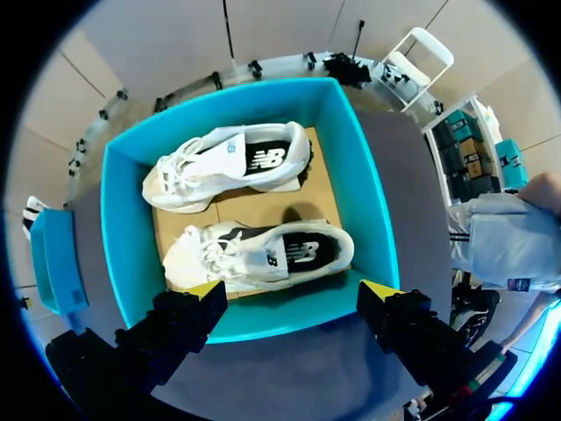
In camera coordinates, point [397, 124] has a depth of 37.2 centimeters.
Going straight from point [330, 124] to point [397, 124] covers 24.8 centimeters.
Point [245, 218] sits 30.9 centimeters from the camera.
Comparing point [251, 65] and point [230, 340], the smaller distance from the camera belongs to point [230, 340].
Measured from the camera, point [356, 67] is 112.5 centimeters away.
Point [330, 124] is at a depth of 26.5 centimeters.
